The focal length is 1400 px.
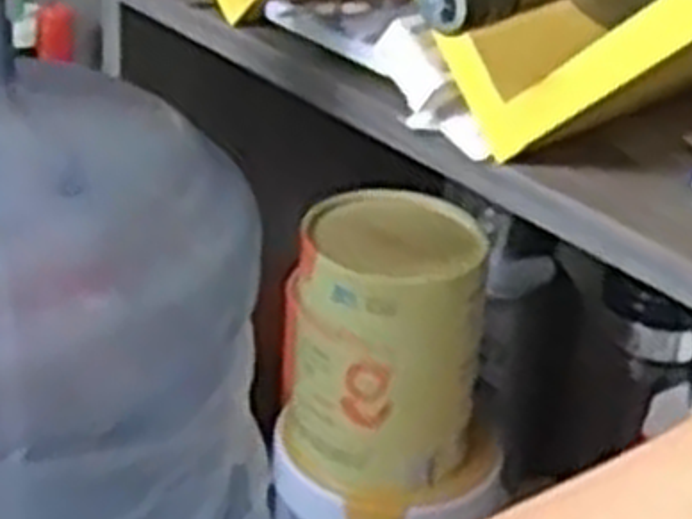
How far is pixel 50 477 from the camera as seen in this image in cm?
53.4

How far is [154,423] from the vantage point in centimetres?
55.3

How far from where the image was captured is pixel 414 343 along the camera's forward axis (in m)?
0.740

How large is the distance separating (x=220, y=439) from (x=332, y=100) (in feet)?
0.540

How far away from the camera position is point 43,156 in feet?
1.796

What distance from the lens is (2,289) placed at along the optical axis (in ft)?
1.606

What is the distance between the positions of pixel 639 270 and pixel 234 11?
25.2cm

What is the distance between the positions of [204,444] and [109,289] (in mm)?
94

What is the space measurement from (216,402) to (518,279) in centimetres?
40.5

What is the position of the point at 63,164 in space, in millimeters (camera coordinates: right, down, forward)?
(-112, -37, 550)

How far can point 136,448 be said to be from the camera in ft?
1.812

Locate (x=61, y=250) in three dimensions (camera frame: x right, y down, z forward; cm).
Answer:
(-10.4, -0.3, 50.8)

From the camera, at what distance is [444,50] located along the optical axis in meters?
0.580

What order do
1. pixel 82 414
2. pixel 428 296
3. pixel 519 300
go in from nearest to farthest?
1. pixel 82 414
2. pixel 428 296
3. pixel 519 300

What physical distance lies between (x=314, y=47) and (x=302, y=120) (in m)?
0.310

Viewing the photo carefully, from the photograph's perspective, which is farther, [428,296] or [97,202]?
[428,296]

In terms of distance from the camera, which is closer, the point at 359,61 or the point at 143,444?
the point at 143,444

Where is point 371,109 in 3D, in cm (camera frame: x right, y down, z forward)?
(1.2, -6.7, 63.3)

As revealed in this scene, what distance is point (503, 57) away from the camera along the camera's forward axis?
1.878 ft

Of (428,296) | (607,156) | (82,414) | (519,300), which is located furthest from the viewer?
(519,300)

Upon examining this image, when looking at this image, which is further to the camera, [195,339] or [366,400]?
[366,400]

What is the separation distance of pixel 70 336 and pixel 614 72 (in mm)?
220

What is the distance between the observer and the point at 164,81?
85.4 cm
